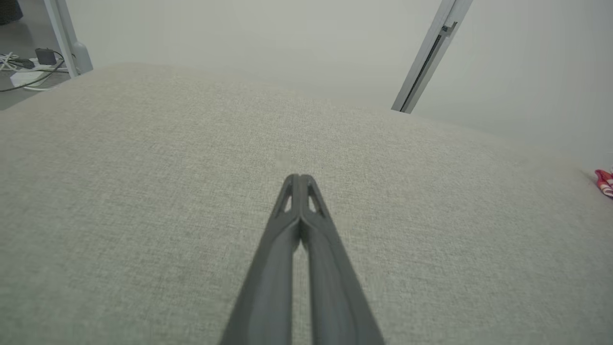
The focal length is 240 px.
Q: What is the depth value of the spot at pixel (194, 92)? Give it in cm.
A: around 32.0 cm
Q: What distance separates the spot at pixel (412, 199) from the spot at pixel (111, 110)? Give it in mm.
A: around 335 mm
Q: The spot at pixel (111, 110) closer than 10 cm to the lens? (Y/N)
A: N
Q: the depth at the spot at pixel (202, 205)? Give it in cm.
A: around 18.1 cm
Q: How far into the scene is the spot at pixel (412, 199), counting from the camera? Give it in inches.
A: around 8.9 in
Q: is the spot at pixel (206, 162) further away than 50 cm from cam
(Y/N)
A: N
